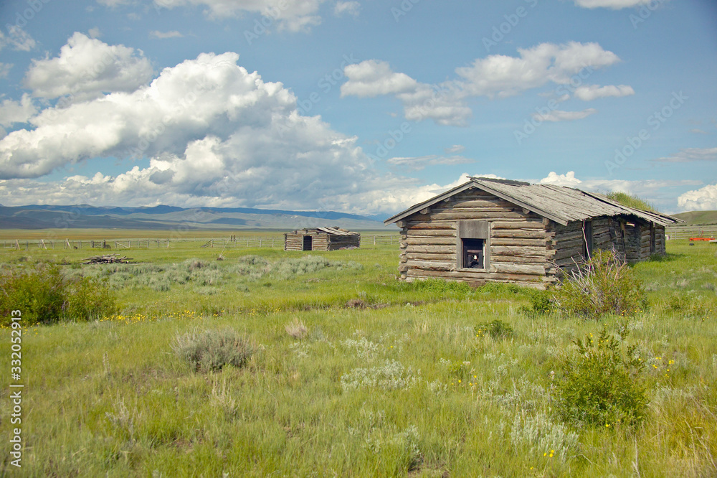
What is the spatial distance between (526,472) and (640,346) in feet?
13.1

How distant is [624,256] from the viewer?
23.3m

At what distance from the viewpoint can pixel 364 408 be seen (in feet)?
14.4

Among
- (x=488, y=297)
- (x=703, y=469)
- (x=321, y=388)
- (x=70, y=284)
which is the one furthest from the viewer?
(x=488, y=297)

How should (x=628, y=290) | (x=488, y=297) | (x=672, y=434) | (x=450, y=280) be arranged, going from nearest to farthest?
1. (x=672, y=434)
2. (x=628, y=290)
3. (x=488, y=297)
4. (x=450, y=280)

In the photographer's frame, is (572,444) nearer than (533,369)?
Yes

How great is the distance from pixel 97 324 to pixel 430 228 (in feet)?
43.0

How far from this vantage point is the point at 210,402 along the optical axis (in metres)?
4.57

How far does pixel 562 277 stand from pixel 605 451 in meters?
13.7

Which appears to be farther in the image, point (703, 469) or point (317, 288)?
point (317, 288)

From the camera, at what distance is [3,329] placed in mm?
8969

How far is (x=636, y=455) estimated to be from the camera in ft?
10.7

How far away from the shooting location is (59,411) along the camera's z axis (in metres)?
4.53

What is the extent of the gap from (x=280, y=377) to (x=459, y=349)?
2.97 m

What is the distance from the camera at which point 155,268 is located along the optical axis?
88.4 ft

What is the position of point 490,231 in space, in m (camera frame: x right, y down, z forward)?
(5.50, -0.31, 16.78)

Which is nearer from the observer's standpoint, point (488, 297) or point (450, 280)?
point (488, 297)

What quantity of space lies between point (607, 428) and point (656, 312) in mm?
7175

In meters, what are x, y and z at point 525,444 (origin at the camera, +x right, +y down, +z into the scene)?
(1.54, 1.90, 3.72)

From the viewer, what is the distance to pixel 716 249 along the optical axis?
30672mm

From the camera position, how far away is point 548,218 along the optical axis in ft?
49.4

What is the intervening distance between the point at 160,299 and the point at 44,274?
17.2 feet

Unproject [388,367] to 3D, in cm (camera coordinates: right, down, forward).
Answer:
(42, 177, 558)
